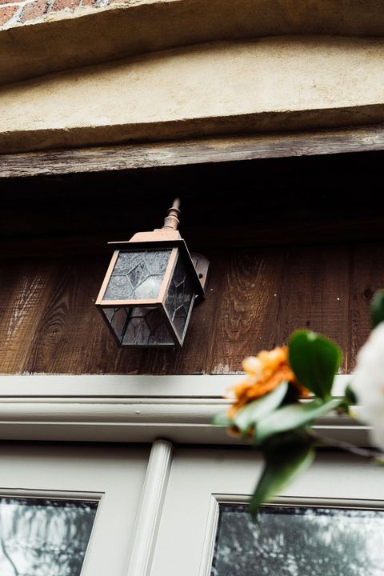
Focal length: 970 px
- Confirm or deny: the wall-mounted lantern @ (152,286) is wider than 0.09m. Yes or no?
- Yes.
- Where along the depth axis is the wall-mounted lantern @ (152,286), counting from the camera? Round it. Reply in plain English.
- Close to 1.9m.
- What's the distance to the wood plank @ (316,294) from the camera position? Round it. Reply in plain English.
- It's about 2.0m away.
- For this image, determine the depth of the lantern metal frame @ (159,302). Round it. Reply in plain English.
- The depth is 1.9m.
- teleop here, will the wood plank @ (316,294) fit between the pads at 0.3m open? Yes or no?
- Yes.
